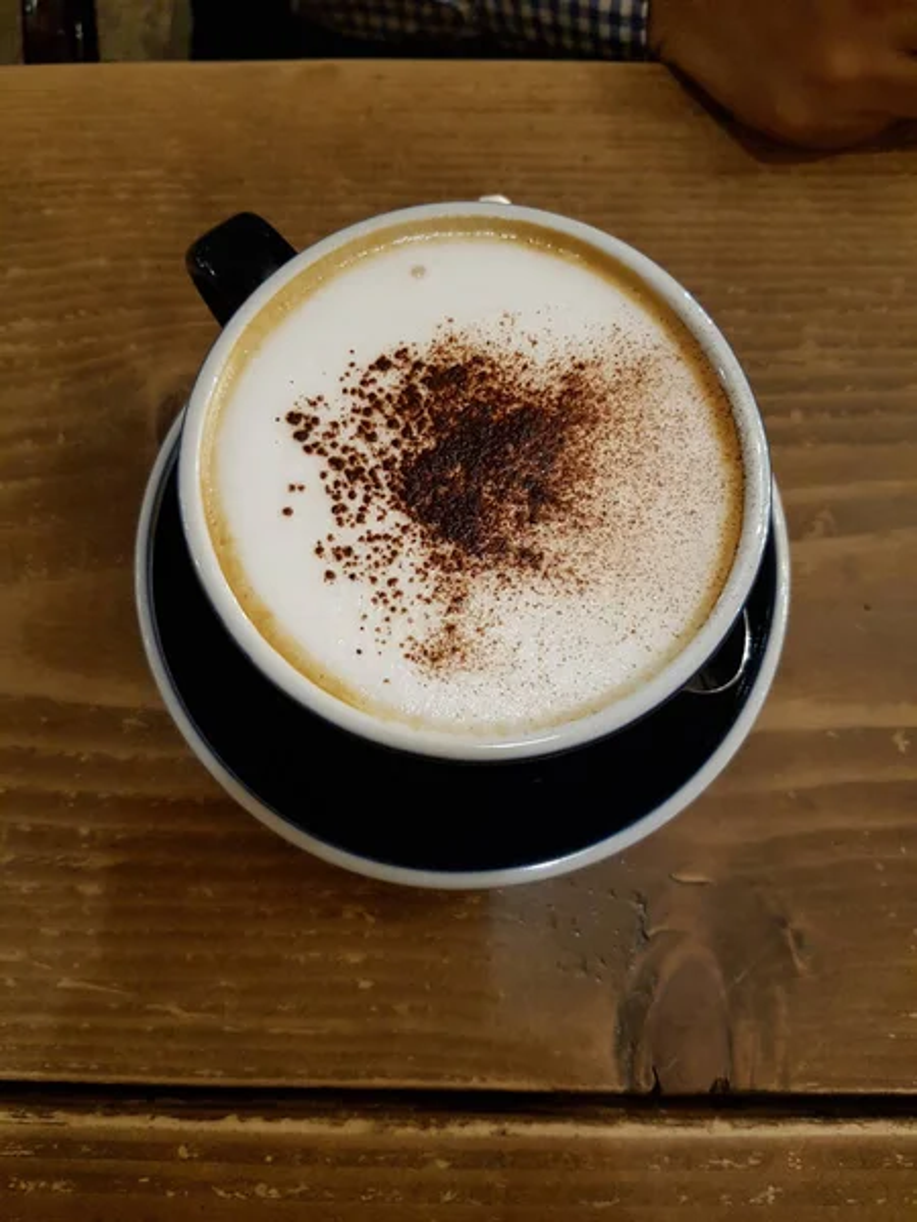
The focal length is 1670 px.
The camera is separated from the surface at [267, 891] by 36 centimeters.
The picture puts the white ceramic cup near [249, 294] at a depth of 35 centimeters.
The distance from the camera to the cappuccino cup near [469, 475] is 33 centimeters.
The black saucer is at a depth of 34 centimeters.
